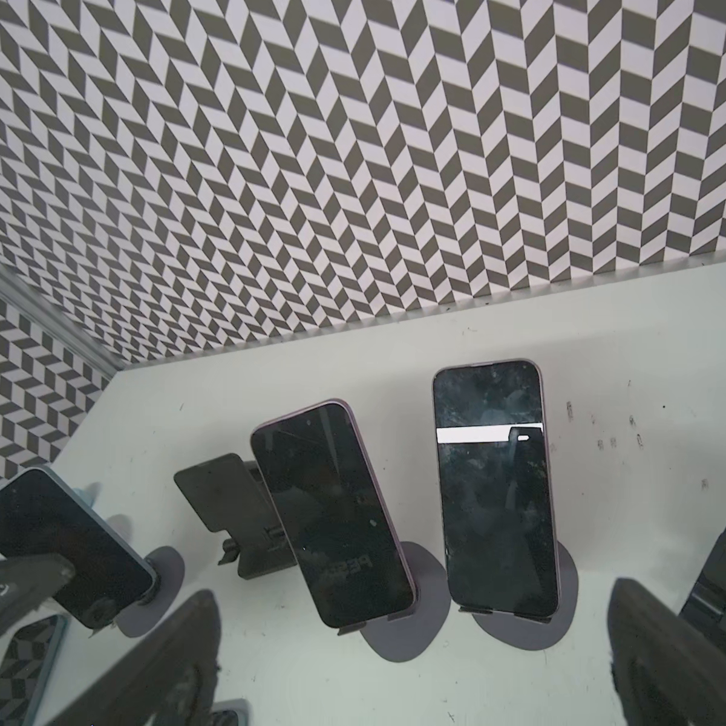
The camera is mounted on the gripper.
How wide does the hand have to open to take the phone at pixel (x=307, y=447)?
6.9 centimeters
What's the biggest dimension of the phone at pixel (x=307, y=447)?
14.2 centimeters
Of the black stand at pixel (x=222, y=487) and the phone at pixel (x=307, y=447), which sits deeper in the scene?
The black stand
